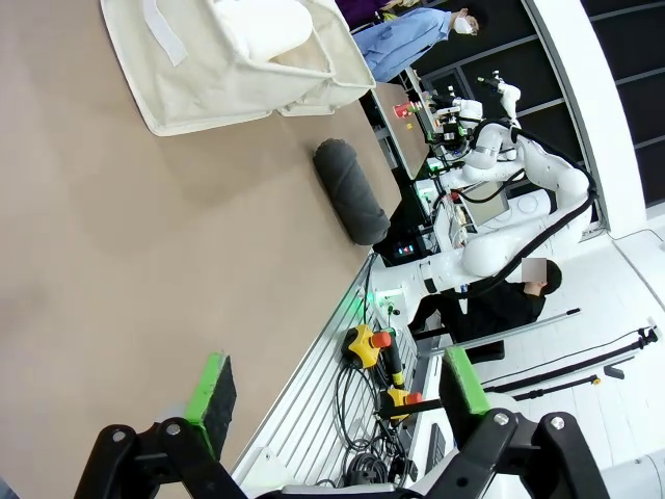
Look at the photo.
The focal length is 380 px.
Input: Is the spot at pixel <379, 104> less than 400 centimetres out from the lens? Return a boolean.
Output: True
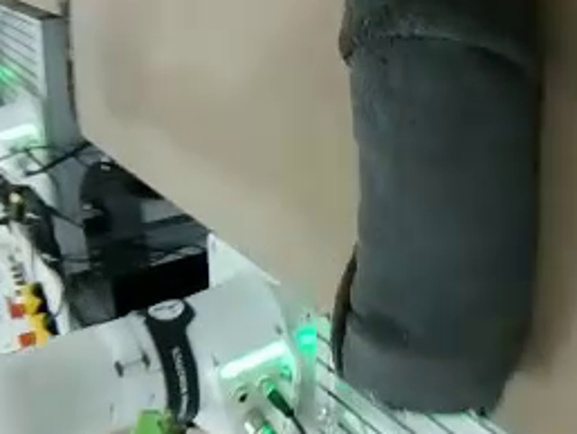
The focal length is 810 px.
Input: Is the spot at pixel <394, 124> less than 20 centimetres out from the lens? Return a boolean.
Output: False
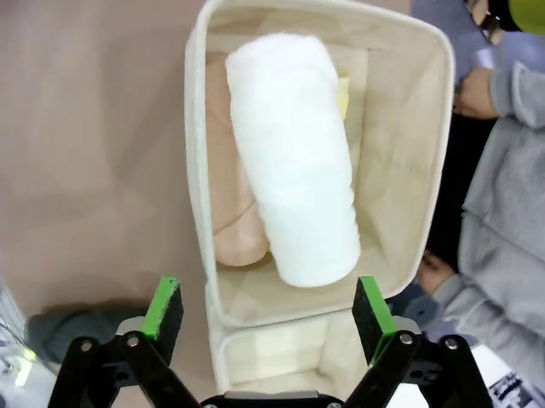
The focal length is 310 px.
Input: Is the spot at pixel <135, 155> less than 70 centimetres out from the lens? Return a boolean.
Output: True
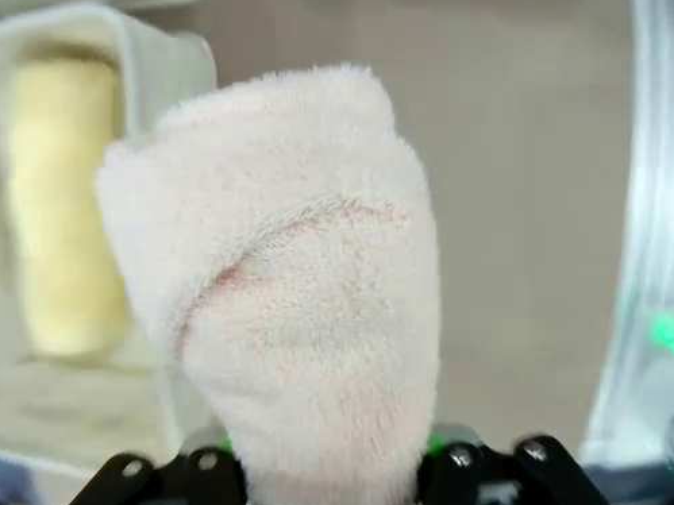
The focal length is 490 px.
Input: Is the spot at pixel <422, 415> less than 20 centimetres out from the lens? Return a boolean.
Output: True
